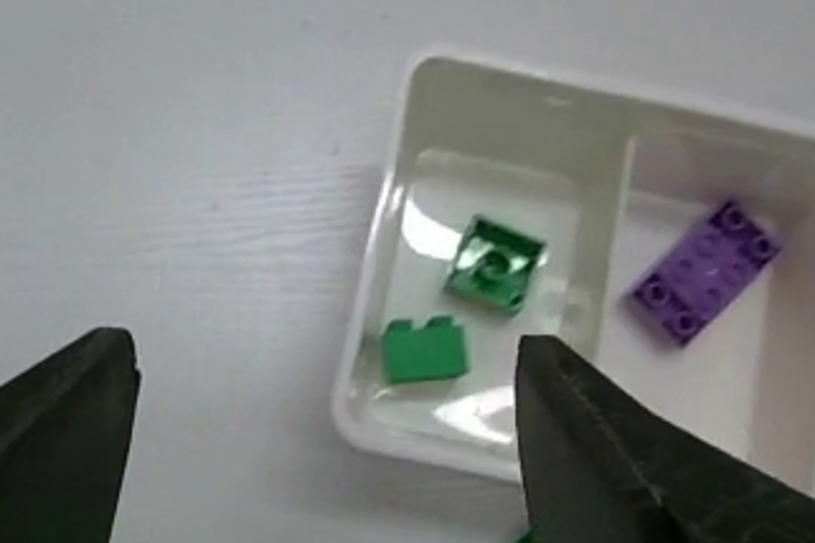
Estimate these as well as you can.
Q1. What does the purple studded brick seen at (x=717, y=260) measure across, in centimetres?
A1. Roughly 3.1 cm.

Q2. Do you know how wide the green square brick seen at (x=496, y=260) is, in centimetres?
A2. Roughly 3.2 cm.

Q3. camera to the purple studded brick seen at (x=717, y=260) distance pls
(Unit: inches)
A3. Roughly 16.2 in.

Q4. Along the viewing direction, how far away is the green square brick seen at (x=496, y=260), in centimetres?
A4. Roughly 41.3 cm.

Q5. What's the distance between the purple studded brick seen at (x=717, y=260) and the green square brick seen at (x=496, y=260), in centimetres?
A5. Roughly 9.2 cm.

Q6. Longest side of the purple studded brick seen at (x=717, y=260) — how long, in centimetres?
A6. Roughly 5.8 cm.

